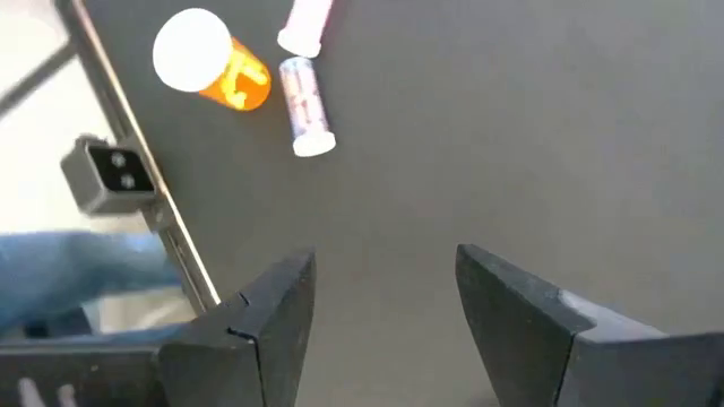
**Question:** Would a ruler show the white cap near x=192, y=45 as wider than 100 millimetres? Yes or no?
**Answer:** no

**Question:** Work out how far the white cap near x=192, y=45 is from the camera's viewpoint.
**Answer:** 21 centimetres

